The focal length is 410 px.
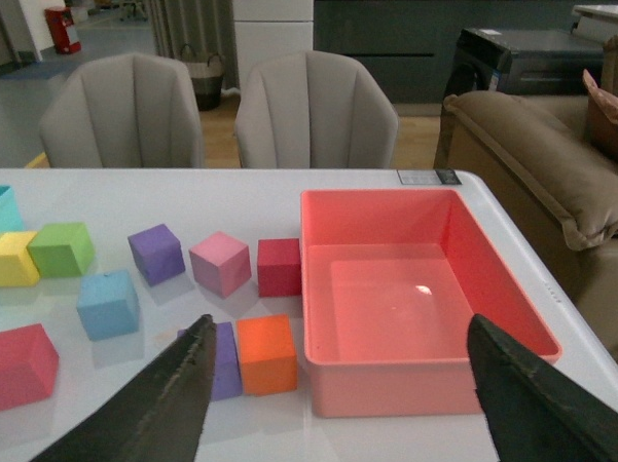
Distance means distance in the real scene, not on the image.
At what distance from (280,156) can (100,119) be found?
1.763 ft

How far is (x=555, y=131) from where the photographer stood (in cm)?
126.0

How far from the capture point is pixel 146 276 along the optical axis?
0.599m

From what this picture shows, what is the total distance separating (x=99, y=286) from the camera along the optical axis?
506 mm

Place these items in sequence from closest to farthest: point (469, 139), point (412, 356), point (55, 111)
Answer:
1. point (412, 356)
2. point (55, 111)
3. point (469, 139)

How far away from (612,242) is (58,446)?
1.166 metres

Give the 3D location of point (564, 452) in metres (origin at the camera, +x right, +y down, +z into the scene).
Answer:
(0.042, 0.037, 0.067)

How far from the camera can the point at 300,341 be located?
1.705ft

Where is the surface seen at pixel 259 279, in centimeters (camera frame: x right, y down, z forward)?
(-6.8, 6.7, 56.5)

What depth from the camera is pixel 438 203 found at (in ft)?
2.114

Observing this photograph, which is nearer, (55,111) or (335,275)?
(335,275)

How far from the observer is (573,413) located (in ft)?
0.219

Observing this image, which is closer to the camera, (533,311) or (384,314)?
(533,311)

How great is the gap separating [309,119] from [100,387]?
0.927 m

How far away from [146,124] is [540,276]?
1.072 metres

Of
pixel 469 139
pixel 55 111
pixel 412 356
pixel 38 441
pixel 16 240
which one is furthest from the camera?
pixel 469 139

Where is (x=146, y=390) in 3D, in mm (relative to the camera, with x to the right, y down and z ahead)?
(-28, 28, 71)

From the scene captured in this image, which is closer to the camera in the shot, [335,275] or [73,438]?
[73,438]

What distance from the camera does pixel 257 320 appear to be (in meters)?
0.458

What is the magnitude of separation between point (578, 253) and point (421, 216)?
1.858 feet

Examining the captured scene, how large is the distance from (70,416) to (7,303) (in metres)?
0.236

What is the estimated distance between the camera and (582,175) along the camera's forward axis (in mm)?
1028

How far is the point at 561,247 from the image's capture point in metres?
1.022
